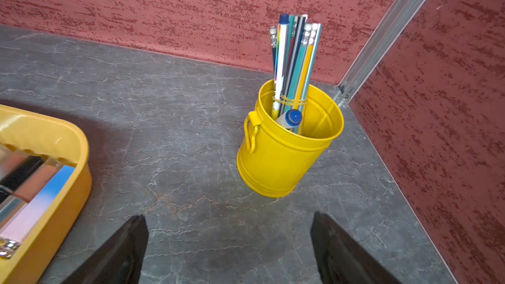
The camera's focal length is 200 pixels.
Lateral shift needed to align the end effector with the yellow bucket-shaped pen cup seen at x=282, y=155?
5.6 cm to the right.

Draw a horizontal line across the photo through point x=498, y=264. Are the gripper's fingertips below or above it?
Above.

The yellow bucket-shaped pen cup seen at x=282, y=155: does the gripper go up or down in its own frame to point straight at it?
Down.

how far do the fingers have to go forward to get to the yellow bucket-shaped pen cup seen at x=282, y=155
10.4 cm.

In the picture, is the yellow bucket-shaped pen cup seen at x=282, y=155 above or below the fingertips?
Above.

